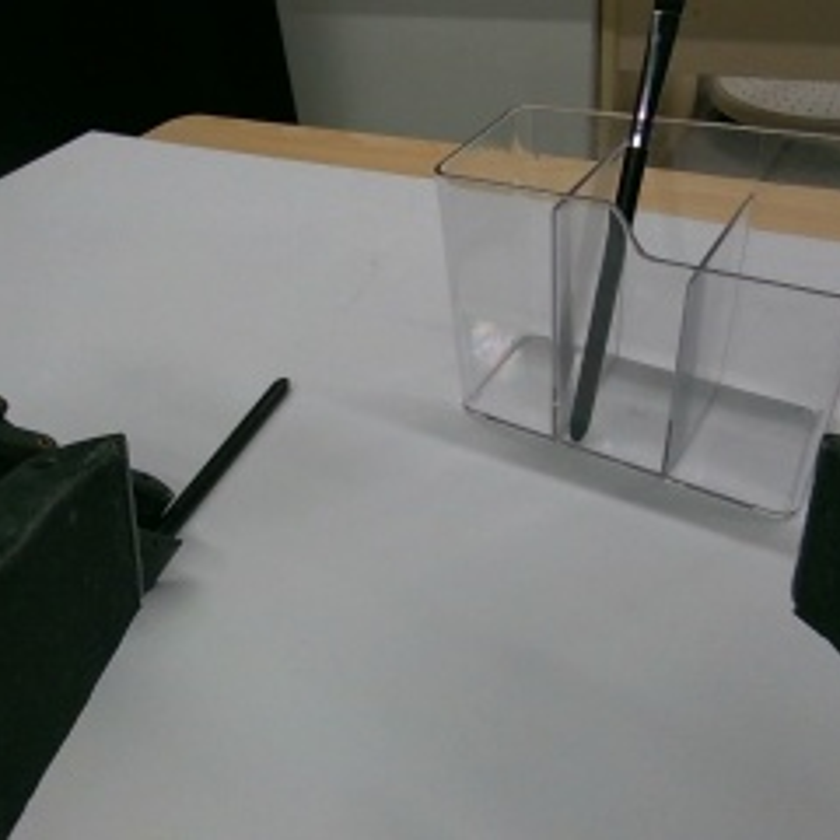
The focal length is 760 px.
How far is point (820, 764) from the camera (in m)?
0.189
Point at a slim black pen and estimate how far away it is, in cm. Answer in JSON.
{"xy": [596, 348], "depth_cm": 24.4}
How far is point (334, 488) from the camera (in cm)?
28.4
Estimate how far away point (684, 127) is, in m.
0.243
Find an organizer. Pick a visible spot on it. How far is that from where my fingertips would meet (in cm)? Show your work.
Where the fingertips would meet: pixel (457, 477), depth ≈ 11.2 cm
Organizer: pixel (750, 250), depth ≈ 25.1 cm
Ahead = object depth - fingertip depth = 25.1 - 11.2 = 13.9 cm
Right of the fingertips ≈ 10.9 cm
Down from the fingertips ≈ -6.5 cm
Total distance = sqrt(ahead^2 + right^2 + down^2) = sqrt(13.9^2 + 10.9^2 + (-6.5)^2) = 18.8 cm
